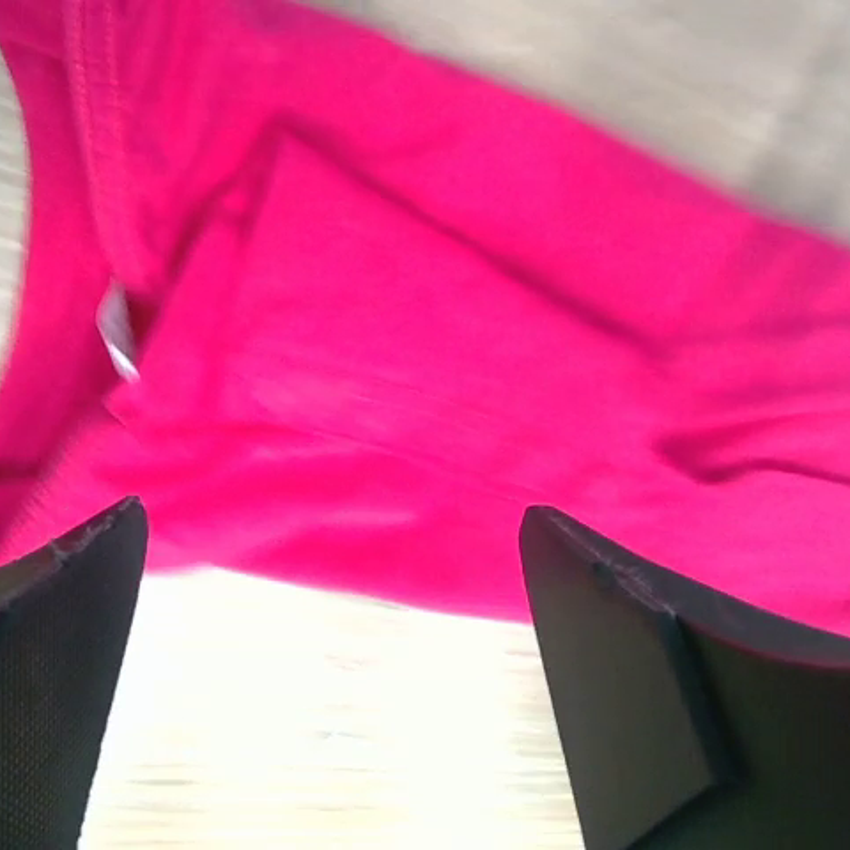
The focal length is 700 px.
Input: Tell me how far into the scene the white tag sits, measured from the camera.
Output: Approx. 8.5 inches.
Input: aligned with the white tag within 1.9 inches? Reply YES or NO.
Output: NO.
